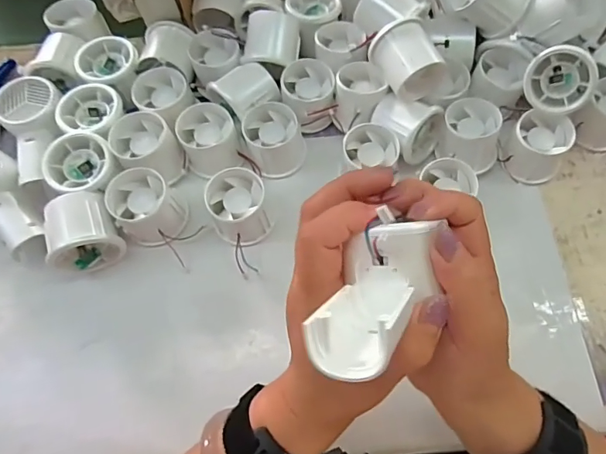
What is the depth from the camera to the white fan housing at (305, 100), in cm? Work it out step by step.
Opposite edges: (307, 58), (307, 134)
Physical span across the view ~ 7.6 cm
Apparent span = 134 - 58 = 76 px
Focal length ~ 450 px
Distance from the camera = focal length * physical span / apparent span = 450 * 7.6 / 76 = 45.0 cm
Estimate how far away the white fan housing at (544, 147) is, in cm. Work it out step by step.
Opposite edges: (534, 109), (534, 185)
Physical span across the view ~ 7.2 cm
Apparent span = 185 - 109 = 76 px
Distance from the camera = focal length * physical span / apparent span = 450 * 7.2 / 76 = 42.6 cm
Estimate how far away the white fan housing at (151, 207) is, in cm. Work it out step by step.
Opposite edges: (116, 175), (172, 240)
Physical span across the view ~ 7.6 cm
Apparent span = sqrt((172 - 116)**2 + (240 - 175)**2) = 86 px
Distance from the camera = focal length * physical span / apparent span = 450 * 7.6 / 86 = 39.8 cm
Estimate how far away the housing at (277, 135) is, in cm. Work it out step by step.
Opposite edges: (262, 104), (286, 177)
Physical span across the view ~ 7.5 cm
Apparent span = sqrt((286 - 262)**2 + (177 - 104)**2) = 77 px
Distance from the camera = focal length * physical span / apparent span = 450 * 7.5 / 77 = 43.8 cm
